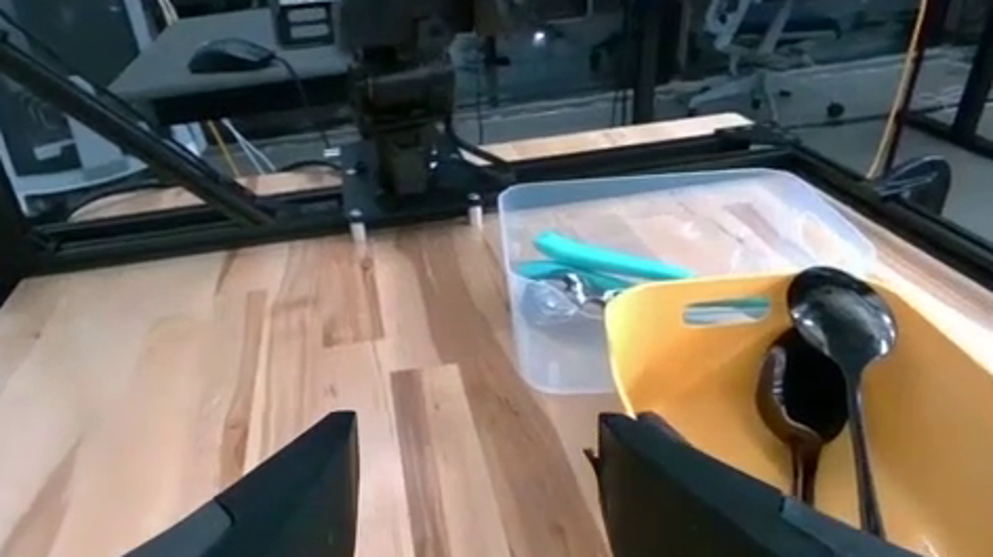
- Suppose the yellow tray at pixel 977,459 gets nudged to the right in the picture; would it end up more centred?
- no
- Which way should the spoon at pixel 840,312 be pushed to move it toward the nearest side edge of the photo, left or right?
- right
